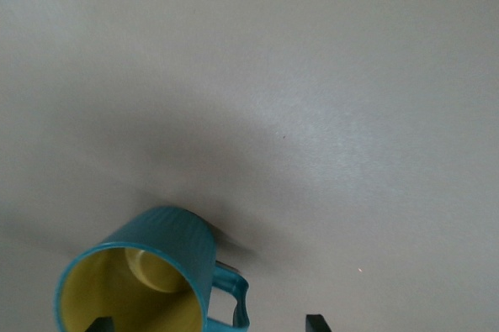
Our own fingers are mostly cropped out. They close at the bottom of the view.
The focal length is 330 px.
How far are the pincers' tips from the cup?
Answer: 11.0 cm.
